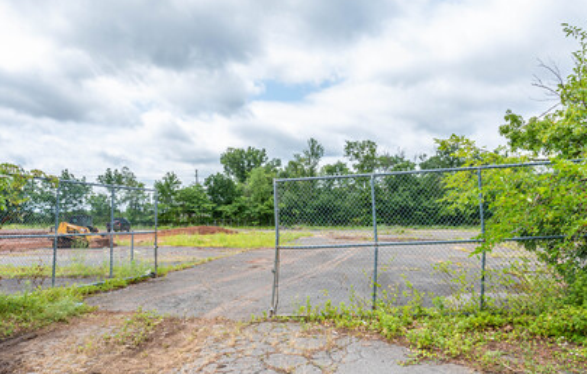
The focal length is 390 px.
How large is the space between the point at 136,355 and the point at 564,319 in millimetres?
4918

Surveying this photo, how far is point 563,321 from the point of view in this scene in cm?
440

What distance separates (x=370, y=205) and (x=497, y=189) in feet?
5.34

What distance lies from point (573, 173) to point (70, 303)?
714 centimetres

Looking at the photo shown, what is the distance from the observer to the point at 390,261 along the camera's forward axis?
5545 millimetres

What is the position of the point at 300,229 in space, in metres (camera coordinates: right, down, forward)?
(0.11, 0.67, 5.90)

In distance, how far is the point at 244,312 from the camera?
616 centimetres

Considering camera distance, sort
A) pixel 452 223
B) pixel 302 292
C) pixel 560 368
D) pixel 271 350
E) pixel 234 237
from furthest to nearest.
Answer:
pixel 234 237, pixel 302 292, pixel 452 223, pixel 271 350, pixel 560 368

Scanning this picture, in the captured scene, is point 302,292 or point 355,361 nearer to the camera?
point 355,361

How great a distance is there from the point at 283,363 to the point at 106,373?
1757 mm

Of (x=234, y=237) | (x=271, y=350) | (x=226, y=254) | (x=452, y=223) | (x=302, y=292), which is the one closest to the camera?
(x=271, y=350)

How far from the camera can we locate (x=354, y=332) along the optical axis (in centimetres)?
488

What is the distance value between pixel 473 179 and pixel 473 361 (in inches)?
98.0

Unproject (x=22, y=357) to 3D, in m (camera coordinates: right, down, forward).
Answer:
(-2.98, 1.88, 4.16)

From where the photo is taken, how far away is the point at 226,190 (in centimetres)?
6462

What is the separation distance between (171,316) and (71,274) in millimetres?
4039

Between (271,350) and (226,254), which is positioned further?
(226,254)

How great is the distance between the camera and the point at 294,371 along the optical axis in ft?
12.2

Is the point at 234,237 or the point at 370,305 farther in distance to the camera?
the point at 234,237

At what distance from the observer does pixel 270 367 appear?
12.6 ft

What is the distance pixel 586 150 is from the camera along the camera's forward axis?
5.00 m

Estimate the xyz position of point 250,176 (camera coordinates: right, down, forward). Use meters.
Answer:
(-7.57, -1.67, 68.10)

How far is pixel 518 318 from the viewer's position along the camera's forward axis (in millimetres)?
4809
